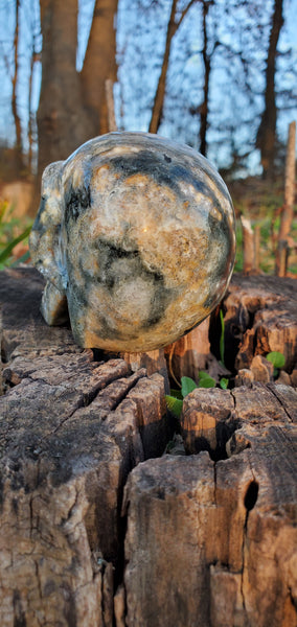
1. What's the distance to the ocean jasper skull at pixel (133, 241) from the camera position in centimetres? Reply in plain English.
Approximately 19.1 cm.
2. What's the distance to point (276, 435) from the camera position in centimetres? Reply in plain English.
Approximately 16.5 cm.
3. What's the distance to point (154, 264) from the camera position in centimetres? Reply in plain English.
Approximately 19.3 cm.
